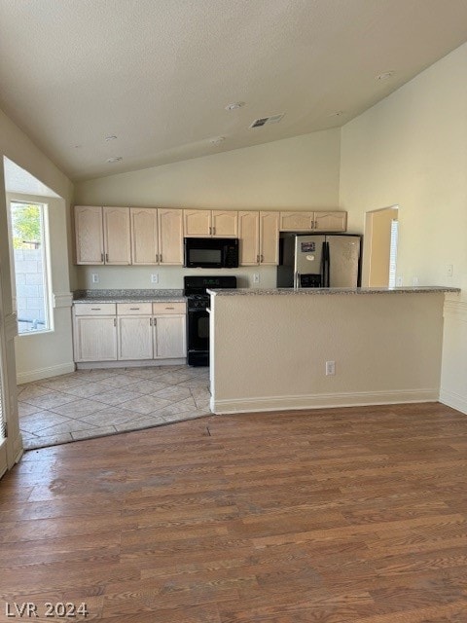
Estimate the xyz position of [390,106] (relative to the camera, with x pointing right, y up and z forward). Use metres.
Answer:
(1.86, 2.42, 4.52)

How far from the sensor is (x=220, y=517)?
2.08m

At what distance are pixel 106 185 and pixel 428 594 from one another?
5.43 m

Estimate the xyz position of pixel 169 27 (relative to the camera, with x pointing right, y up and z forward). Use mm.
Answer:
(-343, 1525, 2055)

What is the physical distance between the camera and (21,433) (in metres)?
3.09

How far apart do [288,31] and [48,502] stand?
322 centimetres

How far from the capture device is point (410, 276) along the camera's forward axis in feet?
14.0

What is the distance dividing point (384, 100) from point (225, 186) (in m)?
2.31

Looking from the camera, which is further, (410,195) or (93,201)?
(93,201)

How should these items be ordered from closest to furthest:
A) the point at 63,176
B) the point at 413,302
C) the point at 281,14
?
the point at 281,14
the point at 413,302
the point at 63,176

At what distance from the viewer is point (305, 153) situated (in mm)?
5809

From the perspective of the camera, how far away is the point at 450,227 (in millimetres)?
3627

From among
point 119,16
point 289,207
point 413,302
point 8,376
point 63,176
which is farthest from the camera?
point 289,207

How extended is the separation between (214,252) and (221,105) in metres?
2.22

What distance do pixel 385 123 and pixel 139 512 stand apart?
4865 millimetres

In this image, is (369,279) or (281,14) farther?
(369,279)

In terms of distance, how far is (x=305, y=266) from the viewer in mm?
5230

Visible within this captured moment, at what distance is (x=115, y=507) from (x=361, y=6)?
3.35 metres

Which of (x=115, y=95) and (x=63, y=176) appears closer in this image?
(x=115, y=95)

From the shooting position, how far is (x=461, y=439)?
3.02 meters

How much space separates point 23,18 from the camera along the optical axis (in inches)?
69.4

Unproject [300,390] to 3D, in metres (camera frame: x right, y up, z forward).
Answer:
(0.64, -0.76, 3.66)

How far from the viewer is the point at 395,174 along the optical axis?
4.50 meters
